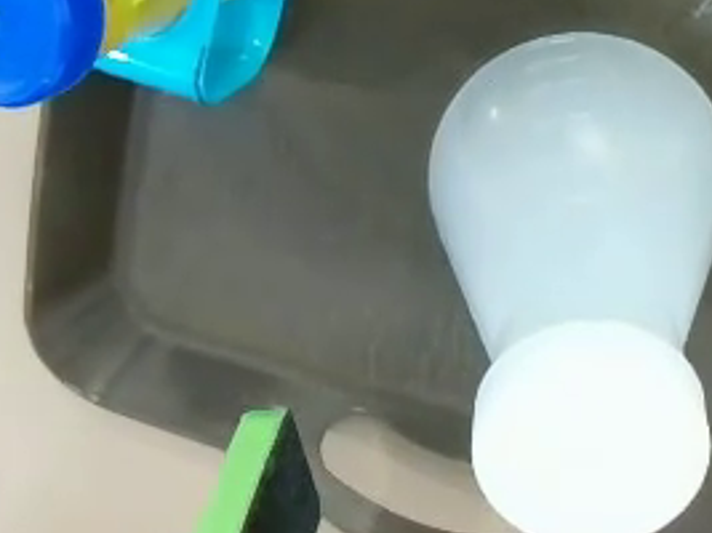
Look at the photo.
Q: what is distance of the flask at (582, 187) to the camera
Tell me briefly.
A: The camera sees the flask at (582, 187) at a depth of 7.5 in.
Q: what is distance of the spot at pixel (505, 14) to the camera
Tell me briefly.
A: The camera sees the spot at pixel (505, 14) at a depth of 10.1 in.
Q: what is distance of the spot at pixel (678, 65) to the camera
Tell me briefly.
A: The camera sees the spot at pixel (678, 65) at a depth of 9.9 in.
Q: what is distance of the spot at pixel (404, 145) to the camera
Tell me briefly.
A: The camera sees the spot at pixel (404, 145) at a depth of 11.0 in.
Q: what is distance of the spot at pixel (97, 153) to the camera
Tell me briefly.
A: The camera sees the spot at pixel (97, 153) at a depth of 11.3 in.
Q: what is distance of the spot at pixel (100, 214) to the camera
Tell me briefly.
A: The camera sees the spot at pixel (100, 214) at a depth of 11.9 in.
